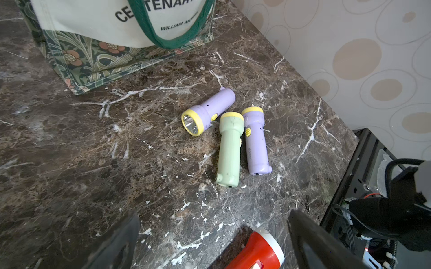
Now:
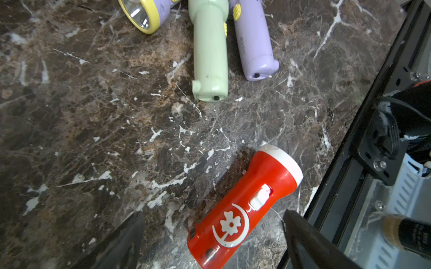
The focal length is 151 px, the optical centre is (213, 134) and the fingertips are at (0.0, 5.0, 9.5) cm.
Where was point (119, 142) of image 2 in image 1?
[161, 207]
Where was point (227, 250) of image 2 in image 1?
out of view
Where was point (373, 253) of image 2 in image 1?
out of view
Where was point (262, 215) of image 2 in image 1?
out of view
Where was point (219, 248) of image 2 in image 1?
out of view
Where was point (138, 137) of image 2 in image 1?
[174, 205]
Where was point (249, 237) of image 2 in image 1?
out of view
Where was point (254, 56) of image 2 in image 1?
[256, 163]
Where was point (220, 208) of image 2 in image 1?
out of view
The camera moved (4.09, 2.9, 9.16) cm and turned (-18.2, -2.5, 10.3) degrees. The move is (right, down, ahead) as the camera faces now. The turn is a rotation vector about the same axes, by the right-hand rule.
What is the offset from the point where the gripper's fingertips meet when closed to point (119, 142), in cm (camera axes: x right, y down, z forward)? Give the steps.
Match in image 1: (161, 207)
Lens distortion: small
Without the rotation = (161, 207) rotated by (18.2, 2.5, -10.3) degrees = (181, 160)
Disparity in x = 181 − 119 = 62 px
Pixels from centre = 181 − 213 = -32 px
Depth = (focal length × move right − pixels from centre × move ahead) / disparity = (151 × 4.09 − (-32) × 9.16) / 62 = (617.59 − (-293.12)) / 62 = 910.71 / 62 = 14.7 cm
Right of the camera = (x − centre x) × depth / focal length = (119 − 213) × 14.7 / 151 = -9.2 cm
Down from the camera = (y − centre y) × depth / focal length = (142 − 134) × 14.7 / 151 = 0.8 cm
From the fingertips = (right, down, depth) − fingertips = (-9.2, 0.8, 14.7) − (0.0, 5.0, 9.5) = (-9.2, -4.2, 5.2) cm
Would the fingertips close on that exact spot? no
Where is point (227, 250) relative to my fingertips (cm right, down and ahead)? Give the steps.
Match in image 1: out of view, so can't triangulate
Depth ≈ 12.5 cm
Right of the camera ≈ 1.2 cm
Down from the camera ≈ 9.1 cm
From the fingertips = (right, down, depth) − fingertips = (1.2, 9.1, 12.5) − (0.0, 5.0, 9.5) = (1.2, 4.1, 3.0) cm
Would the fingertips close on that exact spot? no
